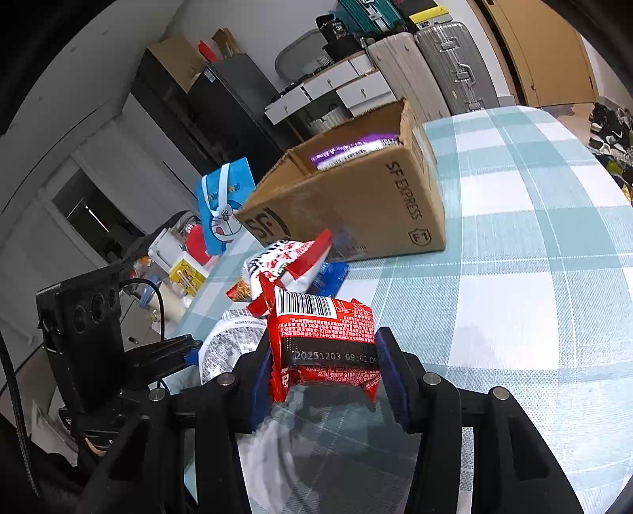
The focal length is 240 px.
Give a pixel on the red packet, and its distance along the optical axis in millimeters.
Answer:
[325, 344], 111 millimeters

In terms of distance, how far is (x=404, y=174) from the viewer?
0.168 m

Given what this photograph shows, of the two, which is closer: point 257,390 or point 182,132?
point 257,390

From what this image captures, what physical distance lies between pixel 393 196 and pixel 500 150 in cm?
25.0

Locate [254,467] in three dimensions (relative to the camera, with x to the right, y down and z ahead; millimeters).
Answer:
(-69, 184, 169)

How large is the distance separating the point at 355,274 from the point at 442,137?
34.6cm

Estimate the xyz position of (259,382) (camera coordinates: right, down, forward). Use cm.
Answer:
(-2.4, 3.9, 7.8)

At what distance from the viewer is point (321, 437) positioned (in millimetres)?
165

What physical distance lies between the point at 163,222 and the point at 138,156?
3.746ft

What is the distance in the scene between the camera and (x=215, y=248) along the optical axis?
0.788 meters

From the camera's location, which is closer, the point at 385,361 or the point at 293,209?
the point at 385,361

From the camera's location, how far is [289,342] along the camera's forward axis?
10.6 cm

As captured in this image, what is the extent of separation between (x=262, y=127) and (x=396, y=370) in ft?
7.753

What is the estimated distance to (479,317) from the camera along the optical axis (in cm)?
15.9

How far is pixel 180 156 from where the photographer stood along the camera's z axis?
2.540 meters

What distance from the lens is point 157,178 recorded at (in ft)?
8.933

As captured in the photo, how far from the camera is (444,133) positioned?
1.254 ft

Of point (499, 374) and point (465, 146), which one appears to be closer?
point (499, 374)
